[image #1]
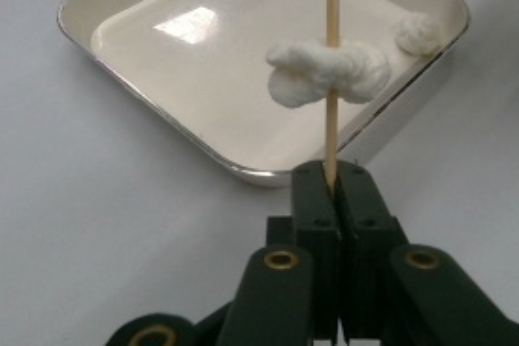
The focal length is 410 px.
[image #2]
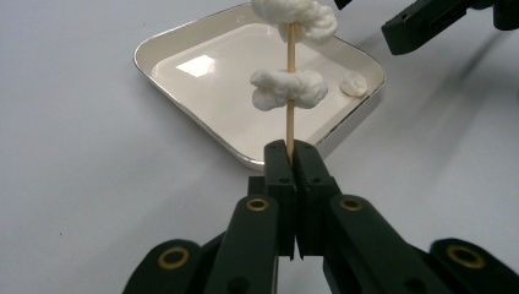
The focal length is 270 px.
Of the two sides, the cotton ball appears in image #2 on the right.
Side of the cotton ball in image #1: right.
